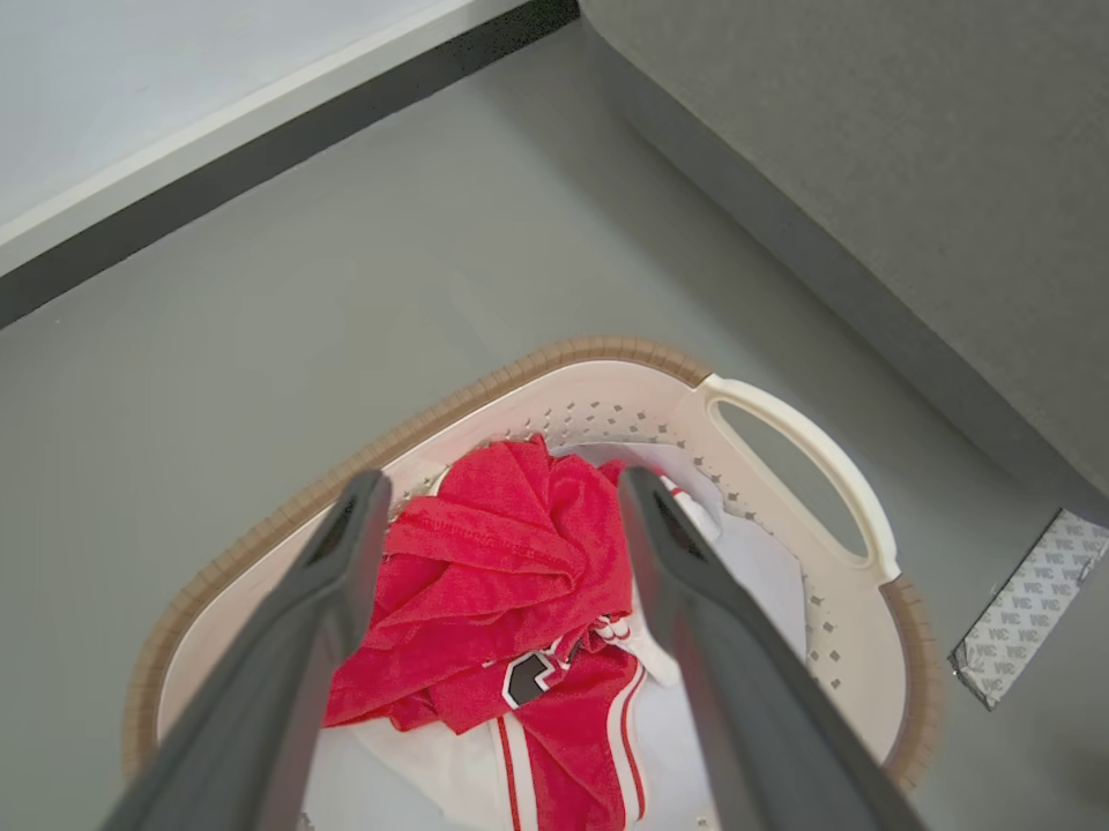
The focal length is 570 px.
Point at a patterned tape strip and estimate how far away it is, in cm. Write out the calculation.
Location: (1032, 606)
Opposite edges: (1004, 585), (1056, 624)
Size in the image = sqrt((1056 - 1004)^2 + (624 - 585)^2) = 65 px
Real size: about 4.6 cm
Depth = focal length * real size / size in the image = 570 * 4.6 / 65 = 40.3 cm
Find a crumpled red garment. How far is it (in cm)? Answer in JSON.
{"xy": [493, 576], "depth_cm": 26.9}
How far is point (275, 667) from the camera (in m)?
0.07
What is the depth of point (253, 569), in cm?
23.3
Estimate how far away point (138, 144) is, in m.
0.40
